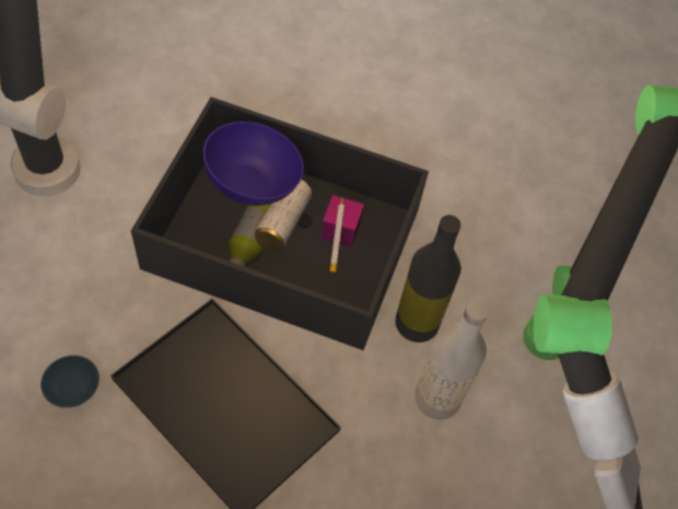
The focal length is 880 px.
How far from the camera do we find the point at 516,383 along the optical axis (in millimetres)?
1429

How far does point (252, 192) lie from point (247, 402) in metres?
0.351

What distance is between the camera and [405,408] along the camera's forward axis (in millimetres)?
1392

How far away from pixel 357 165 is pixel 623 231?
0.675 meters

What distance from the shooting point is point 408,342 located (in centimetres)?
145.3

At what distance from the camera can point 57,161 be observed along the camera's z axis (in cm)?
152.5

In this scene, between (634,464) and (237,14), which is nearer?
(634,464)

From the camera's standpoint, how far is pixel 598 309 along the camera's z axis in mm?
887

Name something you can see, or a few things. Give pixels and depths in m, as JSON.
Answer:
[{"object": "pencil", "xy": [337, 236], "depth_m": 1.477}, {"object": "can", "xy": [282, 218], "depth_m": 1.442}, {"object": "bowl", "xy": [252, 163], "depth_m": 1.516}]

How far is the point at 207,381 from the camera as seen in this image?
4.553 feet

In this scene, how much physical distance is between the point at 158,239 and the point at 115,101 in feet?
1.360

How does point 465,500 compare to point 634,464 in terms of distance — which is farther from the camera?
point 465,500

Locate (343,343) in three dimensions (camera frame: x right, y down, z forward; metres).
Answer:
(0.008, 0.145, 1.441)

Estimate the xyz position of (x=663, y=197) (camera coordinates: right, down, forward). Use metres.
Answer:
(0.613, -0.107, 1.651)

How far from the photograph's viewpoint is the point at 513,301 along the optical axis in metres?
1.508

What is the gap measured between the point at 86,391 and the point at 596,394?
0.804m

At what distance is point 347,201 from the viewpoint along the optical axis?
1518 millimetres
